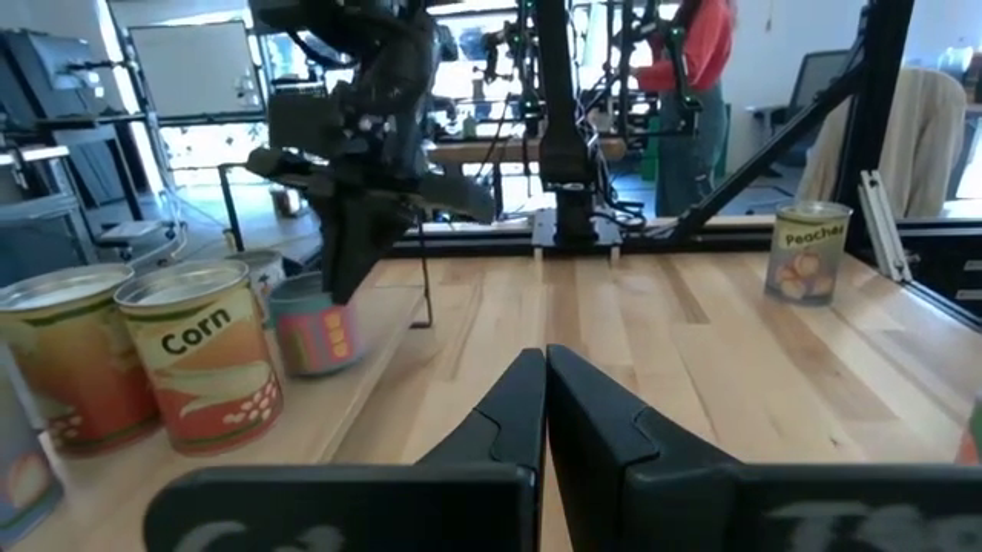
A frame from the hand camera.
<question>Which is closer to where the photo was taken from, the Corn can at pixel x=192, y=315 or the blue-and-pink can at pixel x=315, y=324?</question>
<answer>The Corn can, it seems.</answer>
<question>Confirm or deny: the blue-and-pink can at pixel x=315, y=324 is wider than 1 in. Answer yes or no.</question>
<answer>yes</answer>
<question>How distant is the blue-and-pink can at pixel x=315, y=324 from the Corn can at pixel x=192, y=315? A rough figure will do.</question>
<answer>That's roughly 10 cm.</answer>
